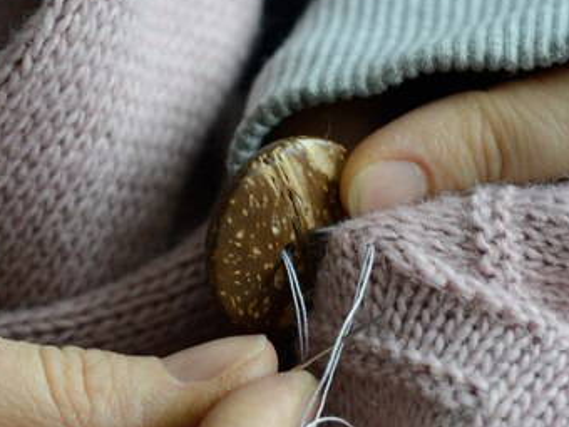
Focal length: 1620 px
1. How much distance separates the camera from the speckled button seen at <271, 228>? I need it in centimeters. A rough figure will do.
22
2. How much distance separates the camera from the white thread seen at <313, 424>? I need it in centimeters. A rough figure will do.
21
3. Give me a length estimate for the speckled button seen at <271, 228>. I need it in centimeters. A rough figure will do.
3
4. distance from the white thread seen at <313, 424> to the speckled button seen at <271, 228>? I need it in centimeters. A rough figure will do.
3
